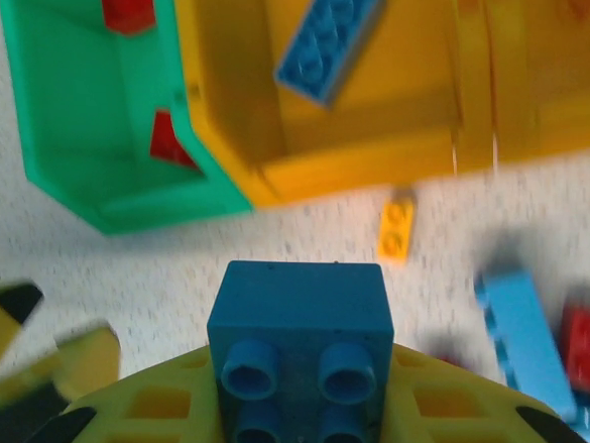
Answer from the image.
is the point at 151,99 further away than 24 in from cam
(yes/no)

No.

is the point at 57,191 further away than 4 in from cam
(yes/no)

Yes.

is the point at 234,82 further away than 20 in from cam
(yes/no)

No.

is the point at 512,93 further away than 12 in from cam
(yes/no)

No.

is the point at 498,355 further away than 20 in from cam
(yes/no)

No.

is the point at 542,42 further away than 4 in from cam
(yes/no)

Yes.

